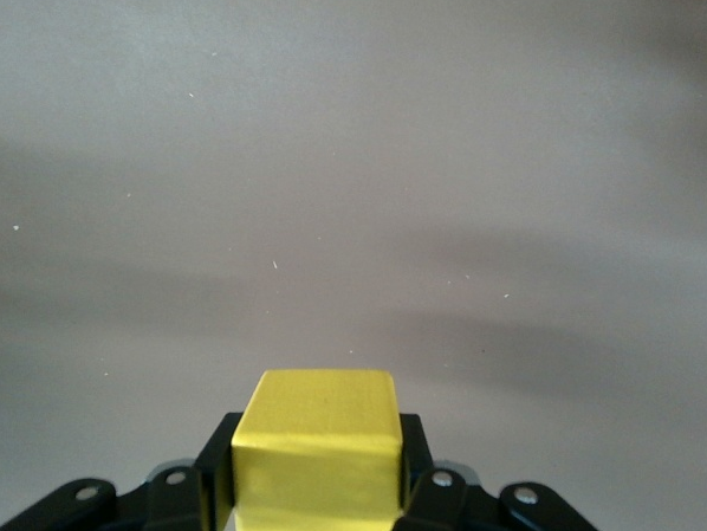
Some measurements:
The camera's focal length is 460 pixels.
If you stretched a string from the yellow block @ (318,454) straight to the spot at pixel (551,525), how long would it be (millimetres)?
roughly 63 millimetres

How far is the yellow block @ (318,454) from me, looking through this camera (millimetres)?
roughly 131 millimetres

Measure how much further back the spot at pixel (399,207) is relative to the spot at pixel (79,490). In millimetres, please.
roughly 252 millimetres

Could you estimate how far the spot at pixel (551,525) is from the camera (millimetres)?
roughly 95 millimetres

